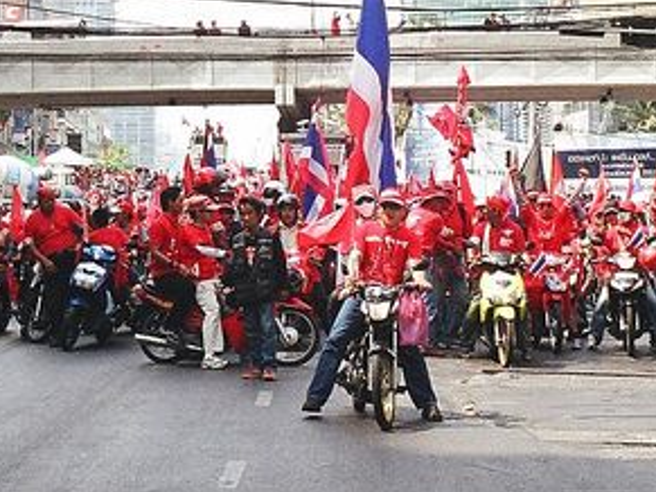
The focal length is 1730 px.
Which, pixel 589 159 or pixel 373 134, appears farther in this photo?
pixel 589 159

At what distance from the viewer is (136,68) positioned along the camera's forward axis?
5436cm

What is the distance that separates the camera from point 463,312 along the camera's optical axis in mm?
20766

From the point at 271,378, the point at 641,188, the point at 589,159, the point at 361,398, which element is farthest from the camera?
the point at 589,159

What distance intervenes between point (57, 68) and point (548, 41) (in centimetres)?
1563

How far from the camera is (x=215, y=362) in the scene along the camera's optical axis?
1775 centimetres

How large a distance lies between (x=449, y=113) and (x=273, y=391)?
34.4ft

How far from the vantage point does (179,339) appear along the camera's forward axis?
18.6 metres

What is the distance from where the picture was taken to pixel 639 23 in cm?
3354

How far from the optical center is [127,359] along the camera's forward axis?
1913 cm

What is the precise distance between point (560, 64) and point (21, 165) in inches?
717

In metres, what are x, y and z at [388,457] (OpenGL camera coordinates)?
(0.40, -1.37, -11.28)

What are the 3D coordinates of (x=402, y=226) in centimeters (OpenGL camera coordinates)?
(57, 15, -1325)

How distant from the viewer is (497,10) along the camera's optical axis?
48412 mm

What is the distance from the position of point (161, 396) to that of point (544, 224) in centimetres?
774

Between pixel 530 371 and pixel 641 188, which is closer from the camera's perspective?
pixel 530 371

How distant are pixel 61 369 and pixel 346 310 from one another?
5.67 m

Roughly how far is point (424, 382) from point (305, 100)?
43.9m

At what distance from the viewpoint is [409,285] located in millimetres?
12998

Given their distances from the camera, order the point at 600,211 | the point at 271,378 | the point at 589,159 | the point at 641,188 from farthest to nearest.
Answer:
the point at 589,159, the point at 641,188, the point at 600,211, the point at 271,378

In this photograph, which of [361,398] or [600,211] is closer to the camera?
[361,398]

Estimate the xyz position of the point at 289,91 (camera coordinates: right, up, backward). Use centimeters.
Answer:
(-123, 494, -5521)

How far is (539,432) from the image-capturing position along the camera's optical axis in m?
12.9
